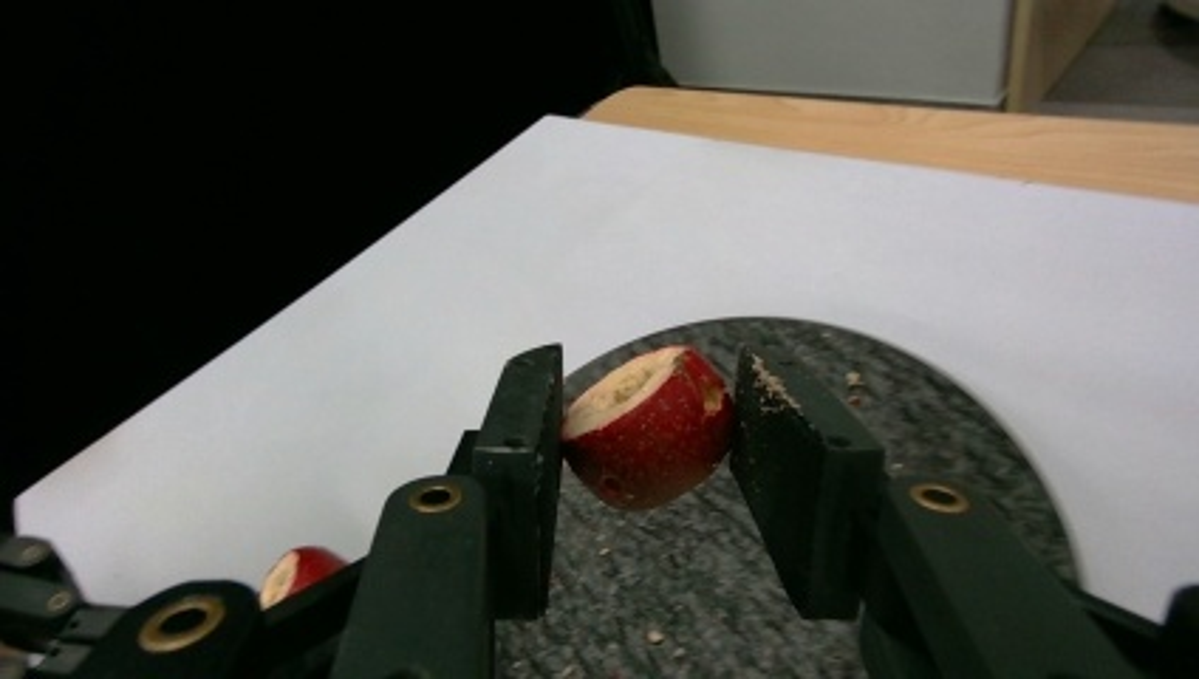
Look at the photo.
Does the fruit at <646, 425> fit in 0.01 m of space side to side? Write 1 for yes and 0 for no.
0
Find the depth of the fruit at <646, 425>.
0.091 m
